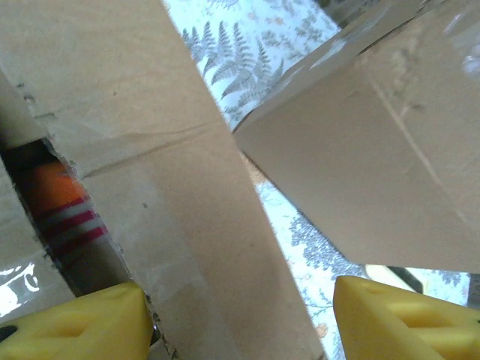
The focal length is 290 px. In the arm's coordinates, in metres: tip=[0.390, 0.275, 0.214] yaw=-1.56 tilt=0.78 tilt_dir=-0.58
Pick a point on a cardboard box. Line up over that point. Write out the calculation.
Cardboard box: pixel (365, 134)
Where the gripper would land: (139, 257)
Offset right in the picture ≈ 0.129 m
Offset up in the picture ≈ 0.088 m
Picture right, in the arm's axes = (cos(yaw), sin(yaw)) = (cos(-1.56), sin(-1.56)) = (0.011, -1.000)
Picture up, in the arm's axes = (-sin(yaw), cos(yaw)) = (1.000, 0.011)
Move = offset right × picture right + offset up × picture up = 0.129 × (0.011, -1.000) + 0.088 × (1.000, 0.011) = (0.089, -0.128) m
Goal = tip + move = (0.390, 0.275) + (0.089, -0.128) = (0.479, 0.147) m
Length of the move = √(0.089² + (-0.128)²) = 0.156 m
Already lined up (within 0.02 m)? 0.156 ≥ 0.02, so no
